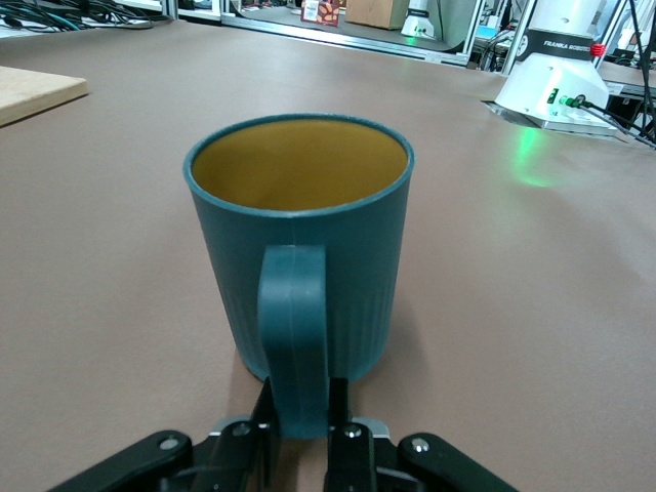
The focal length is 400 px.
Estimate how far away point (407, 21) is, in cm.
230.1
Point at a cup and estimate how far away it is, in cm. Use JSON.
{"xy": [299, 195], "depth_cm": 17.6}
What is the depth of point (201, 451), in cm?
11.6
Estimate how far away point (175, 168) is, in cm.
35.7
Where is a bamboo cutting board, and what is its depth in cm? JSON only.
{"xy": [28, 92], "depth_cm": 42.0}
